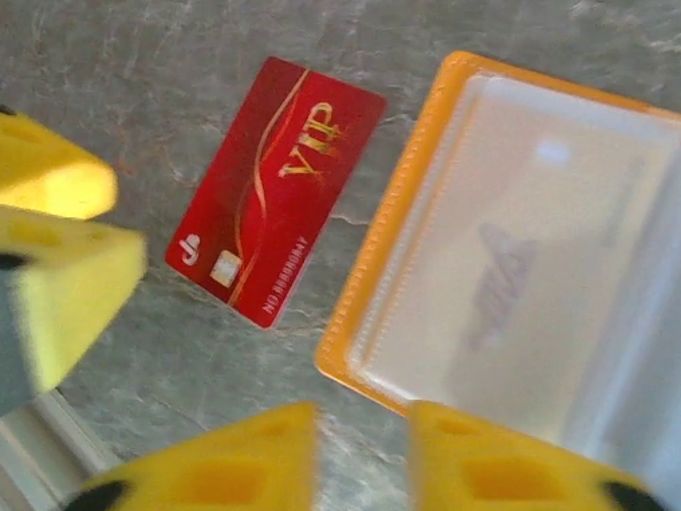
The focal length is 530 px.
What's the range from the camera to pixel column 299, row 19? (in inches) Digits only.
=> 7
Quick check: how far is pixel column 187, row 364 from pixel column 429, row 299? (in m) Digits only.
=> 0.09
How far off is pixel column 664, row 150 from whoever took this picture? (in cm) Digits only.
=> 13
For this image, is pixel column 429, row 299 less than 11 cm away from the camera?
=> no
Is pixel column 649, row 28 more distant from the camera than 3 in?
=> yes
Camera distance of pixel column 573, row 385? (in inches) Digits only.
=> 5
